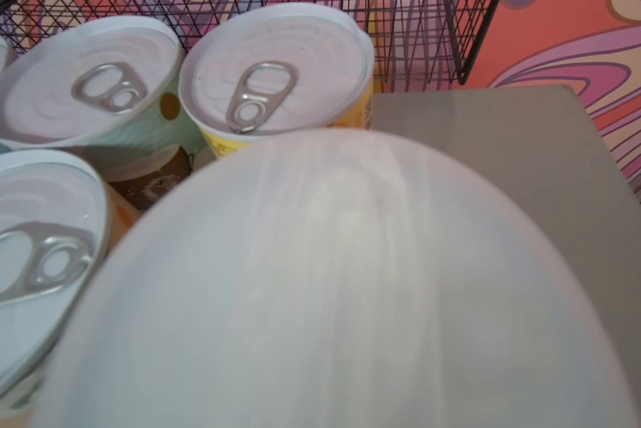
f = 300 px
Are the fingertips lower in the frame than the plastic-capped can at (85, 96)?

Yes.

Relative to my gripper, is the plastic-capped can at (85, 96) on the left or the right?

Left, I think.

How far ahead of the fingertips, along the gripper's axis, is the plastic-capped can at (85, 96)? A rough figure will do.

6 centimeters in the pointing direction.

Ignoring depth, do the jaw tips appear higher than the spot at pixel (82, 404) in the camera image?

Yes.

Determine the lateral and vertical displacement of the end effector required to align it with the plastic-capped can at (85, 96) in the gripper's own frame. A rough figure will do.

Shift 9 centimeters left and 7 centimeters up.

